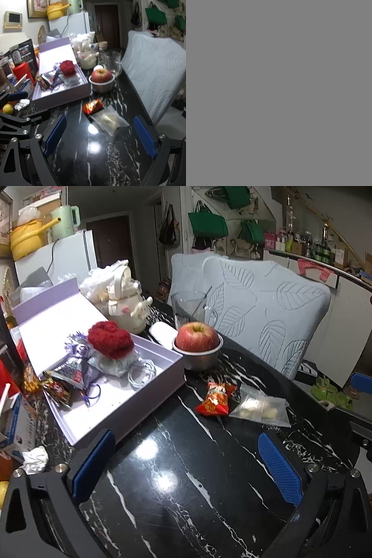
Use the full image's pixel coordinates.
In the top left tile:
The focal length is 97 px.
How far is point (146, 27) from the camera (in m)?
1.478
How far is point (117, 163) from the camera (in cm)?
16.8
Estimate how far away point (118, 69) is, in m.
0.423
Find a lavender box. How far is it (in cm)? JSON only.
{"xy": [64, 94], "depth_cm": 32.5}
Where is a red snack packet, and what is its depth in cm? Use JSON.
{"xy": [93, 106], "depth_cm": 28.2}
